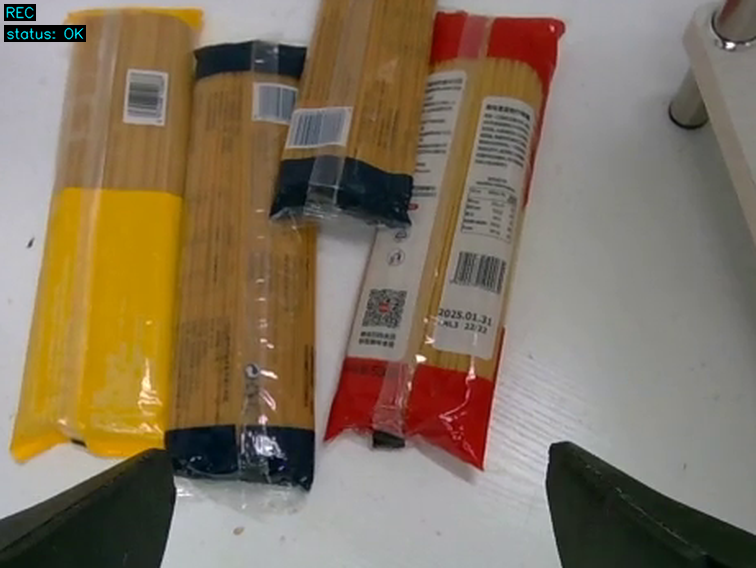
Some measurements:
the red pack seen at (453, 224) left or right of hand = Right.
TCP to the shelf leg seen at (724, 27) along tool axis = 27.2 cm.
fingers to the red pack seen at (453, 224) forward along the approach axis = 21.6 cm.
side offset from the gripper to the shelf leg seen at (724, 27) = 18.5 cm right.
